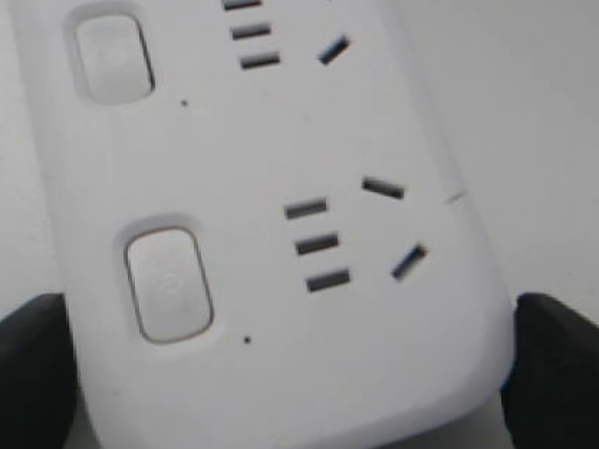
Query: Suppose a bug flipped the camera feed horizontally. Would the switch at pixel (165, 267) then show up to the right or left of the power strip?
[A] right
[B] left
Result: A
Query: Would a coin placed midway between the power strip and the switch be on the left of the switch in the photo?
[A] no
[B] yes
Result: A
